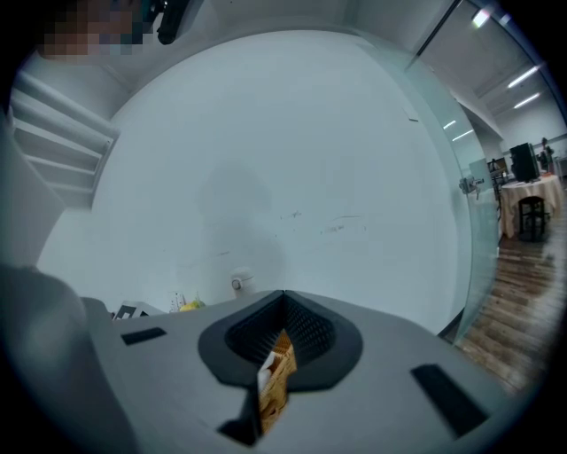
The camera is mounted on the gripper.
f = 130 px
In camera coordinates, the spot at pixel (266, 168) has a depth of 41 centimeters.
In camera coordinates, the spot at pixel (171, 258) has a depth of 42 centimeters.
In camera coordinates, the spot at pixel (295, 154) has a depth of 41 centimeters.
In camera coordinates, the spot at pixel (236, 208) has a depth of 42 centimeters.
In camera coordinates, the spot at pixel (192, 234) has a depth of 42 centimeters.
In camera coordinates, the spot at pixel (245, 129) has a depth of 41 centimeters.
